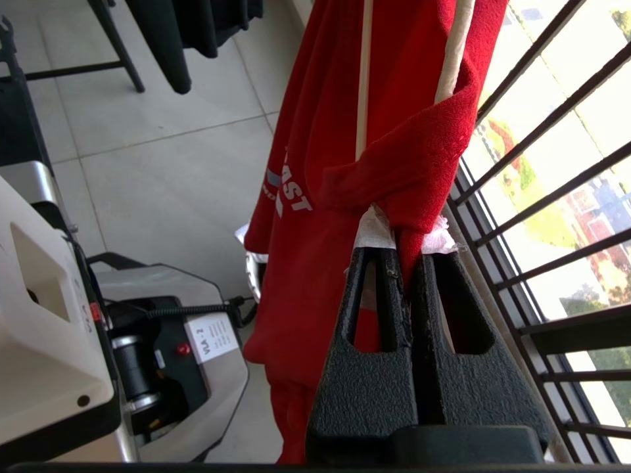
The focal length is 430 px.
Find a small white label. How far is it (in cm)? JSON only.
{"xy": [210, 327], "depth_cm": 98.2}
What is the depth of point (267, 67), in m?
1.54
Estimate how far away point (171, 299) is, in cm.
98.4
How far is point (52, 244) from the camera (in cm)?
39.0
